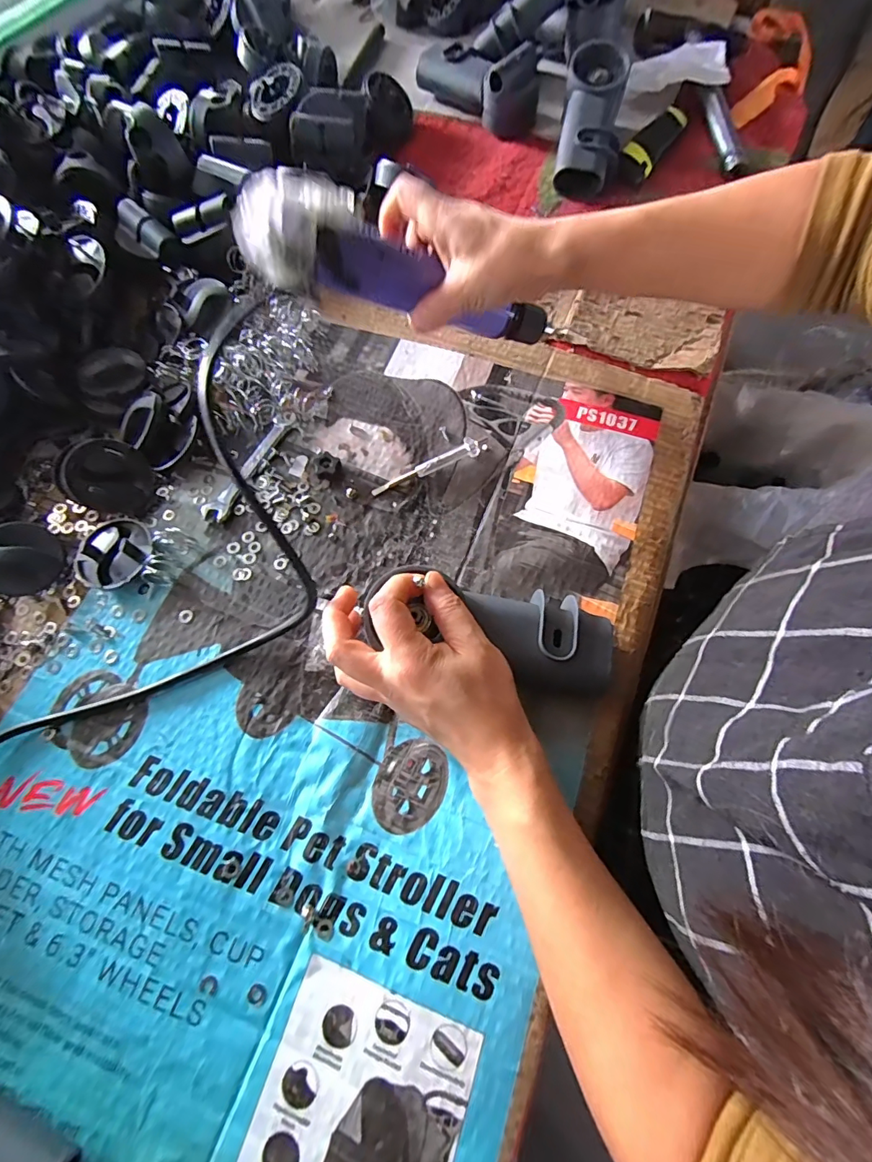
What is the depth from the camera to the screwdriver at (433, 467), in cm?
39.4
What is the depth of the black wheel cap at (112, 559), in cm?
35.8
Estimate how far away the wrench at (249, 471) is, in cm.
39.5
